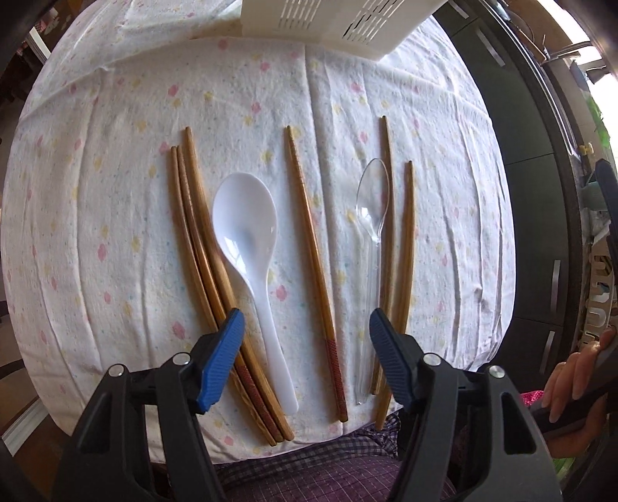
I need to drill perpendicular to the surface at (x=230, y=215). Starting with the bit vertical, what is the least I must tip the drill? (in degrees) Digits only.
3
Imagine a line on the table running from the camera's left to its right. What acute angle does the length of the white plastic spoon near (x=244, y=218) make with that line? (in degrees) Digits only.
84
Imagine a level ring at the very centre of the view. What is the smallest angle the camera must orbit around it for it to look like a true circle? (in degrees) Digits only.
17
